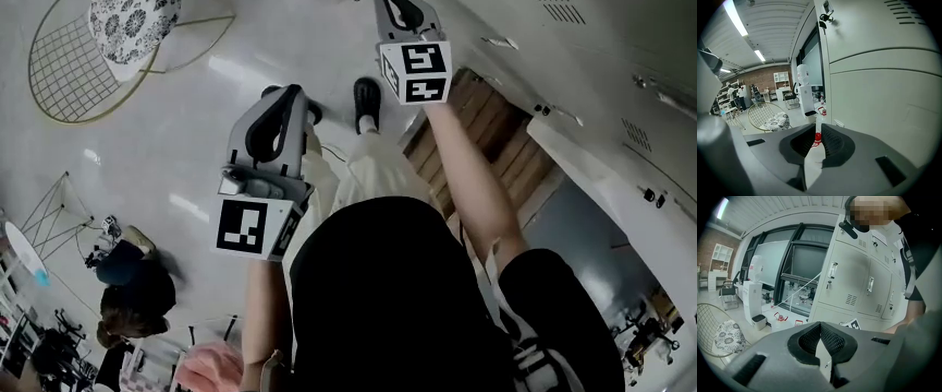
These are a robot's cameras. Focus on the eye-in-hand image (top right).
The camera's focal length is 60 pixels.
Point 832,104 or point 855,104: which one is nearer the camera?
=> point 855,104
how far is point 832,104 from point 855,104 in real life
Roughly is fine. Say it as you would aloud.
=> eight centimetres
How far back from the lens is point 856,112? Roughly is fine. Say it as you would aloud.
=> eleven centimetres
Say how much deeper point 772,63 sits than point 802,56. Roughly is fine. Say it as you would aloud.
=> forty centimetres
